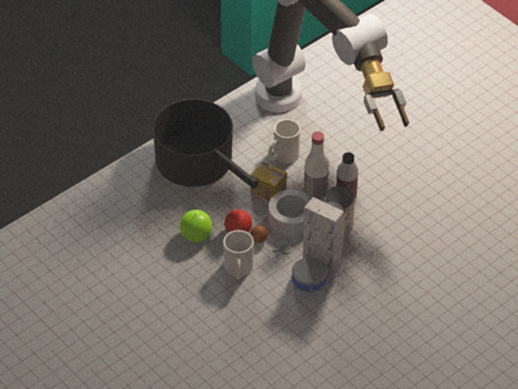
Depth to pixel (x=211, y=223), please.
14.6 ft
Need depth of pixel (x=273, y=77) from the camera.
15.4 ft
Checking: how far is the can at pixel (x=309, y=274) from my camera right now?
14.3 ft
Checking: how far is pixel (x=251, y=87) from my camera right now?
15.9 ft
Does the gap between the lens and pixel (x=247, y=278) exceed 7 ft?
Yes
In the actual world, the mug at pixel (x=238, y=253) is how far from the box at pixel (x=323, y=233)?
0.7 ft
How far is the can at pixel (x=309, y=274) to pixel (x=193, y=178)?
1.4 ft
